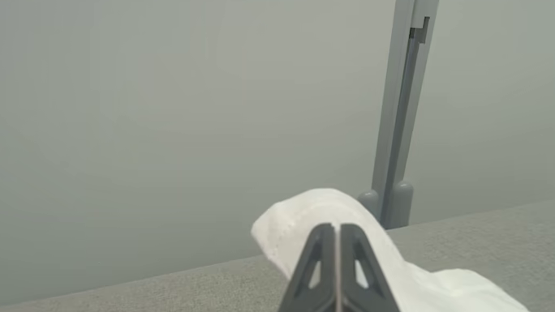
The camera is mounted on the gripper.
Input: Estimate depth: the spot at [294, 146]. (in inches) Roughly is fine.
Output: About 23 in.
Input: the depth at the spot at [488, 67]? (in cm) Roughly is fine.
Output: About 62 cm.
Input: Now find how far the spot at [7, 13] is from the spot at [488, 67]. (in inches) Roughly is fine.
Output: About 25 in.
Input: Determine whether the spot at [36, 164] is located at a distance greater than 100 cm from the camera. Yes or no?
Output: No.
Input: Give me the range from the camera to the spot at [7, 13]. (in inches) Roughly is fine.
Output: About 17 in.
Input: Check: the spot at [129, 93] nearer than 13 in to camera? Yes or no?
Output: No.
